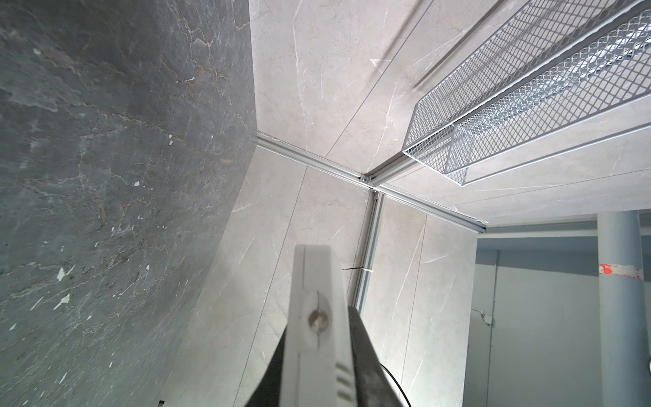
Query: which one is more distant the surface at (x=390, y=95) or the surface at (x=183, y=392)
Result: surface at (x=183, y=392)
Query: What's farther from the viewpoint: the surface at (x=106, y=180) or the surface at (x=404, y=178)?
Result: surface at (x=404, y=178)
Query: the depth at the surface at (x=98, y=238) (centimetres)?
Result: 17.7
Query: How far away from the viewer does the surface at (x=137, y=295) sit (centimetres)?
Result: 26.7
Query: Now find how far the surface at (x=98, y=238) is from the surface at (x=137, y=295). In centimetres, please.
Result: 12.8
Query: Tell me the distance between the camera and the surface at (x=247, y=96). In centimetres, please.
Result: 45.0
